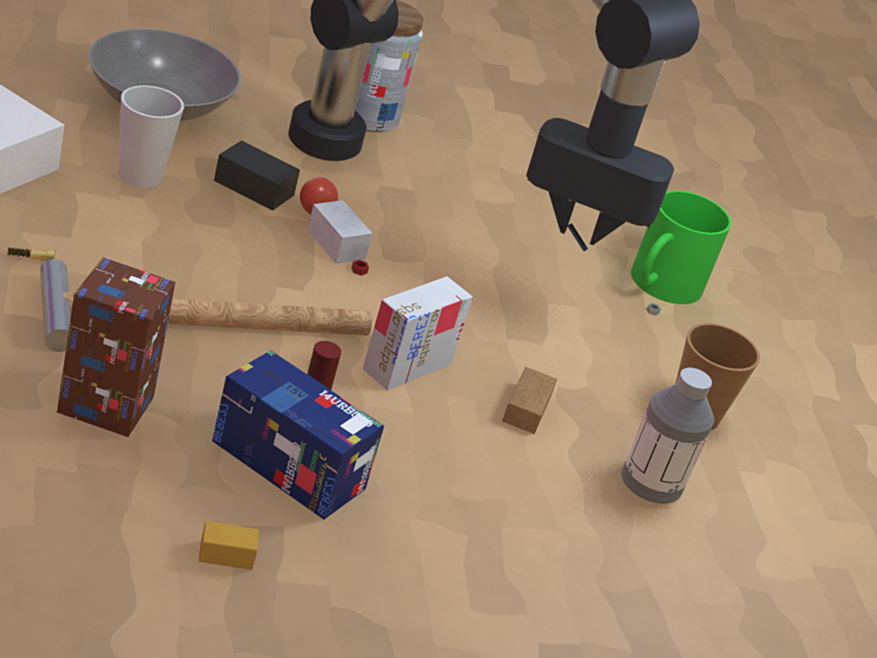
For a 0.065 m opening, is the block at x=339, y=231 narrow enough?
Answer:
Yes
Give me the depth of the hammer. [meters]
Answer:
About 1.61 m
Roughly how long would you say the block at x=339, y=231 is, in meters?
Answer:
About 0.08 m
